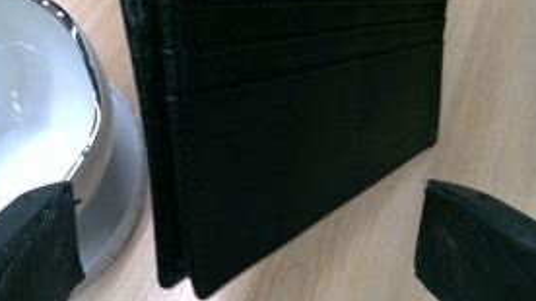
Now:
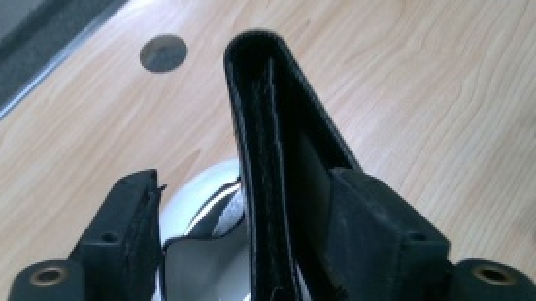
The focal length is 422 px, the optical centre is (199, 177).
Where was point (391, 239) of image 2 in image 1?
on the gripper
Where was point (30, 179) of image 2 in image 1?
out of view
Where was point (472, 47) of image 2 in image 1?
out of view
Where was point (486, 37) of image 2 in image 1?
out of view
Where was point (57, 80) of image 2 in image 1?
out of view
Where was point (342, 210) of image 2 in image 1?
on the gripper
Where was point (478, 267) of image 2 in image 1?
on the gripper
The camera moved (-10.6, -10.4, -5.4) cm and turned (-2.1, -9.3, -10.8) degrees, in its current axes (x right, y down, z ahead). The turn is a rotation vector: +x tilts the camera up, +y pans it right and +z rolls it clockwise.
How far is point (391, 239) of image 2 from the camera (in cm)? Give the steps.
Same point in image 1: it moves with the camera, so can't triangulate
Depth by eye ~ 7.4 cm
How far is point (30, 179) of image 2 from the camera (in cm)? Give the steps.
Same point in image 1: out of view, so can't triangulate
Depth by eye ~ 38.8 cm
